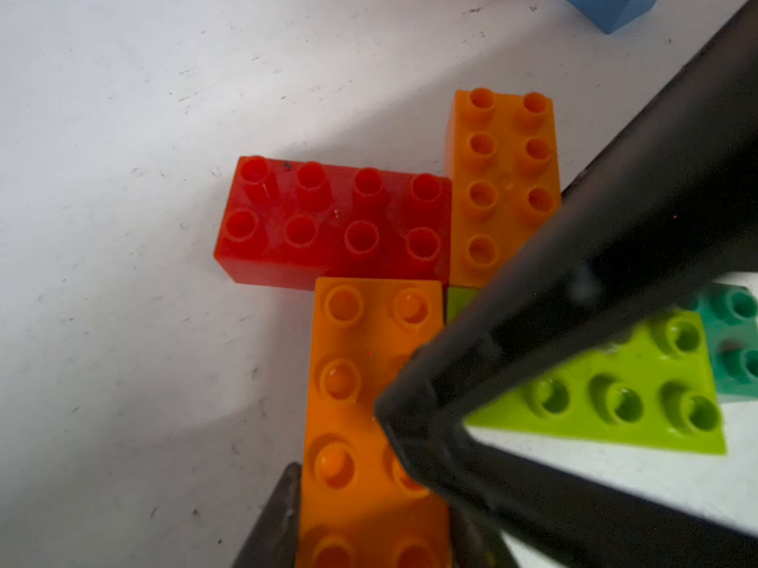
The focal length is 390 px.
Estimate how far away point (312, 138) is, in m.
0.17
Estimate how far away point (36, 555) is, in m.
0.11
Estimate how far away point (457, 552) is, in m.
0.08
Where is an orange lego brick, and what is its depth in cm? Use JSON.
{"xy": [501, 138], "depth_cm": 11.6}
